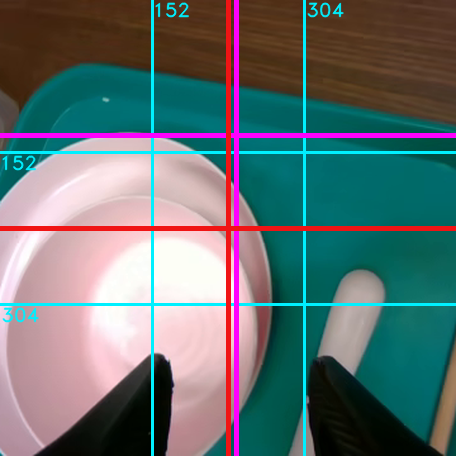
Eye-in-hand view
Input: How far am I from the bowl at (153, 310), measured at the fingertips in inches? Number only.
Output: 5.3
